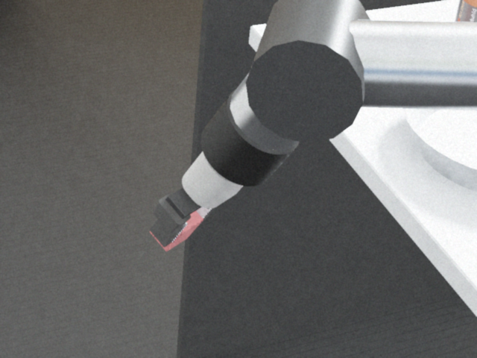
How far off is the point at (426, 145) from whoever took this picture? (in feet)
3.8
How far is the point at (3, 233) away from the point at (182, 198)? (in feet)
4.8
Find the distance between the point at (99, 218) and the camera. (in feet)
7.6
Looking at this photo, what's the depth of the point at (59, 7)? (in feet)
10.2
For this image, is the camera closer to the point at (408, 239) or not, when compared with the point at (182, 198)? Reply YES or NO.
NO.
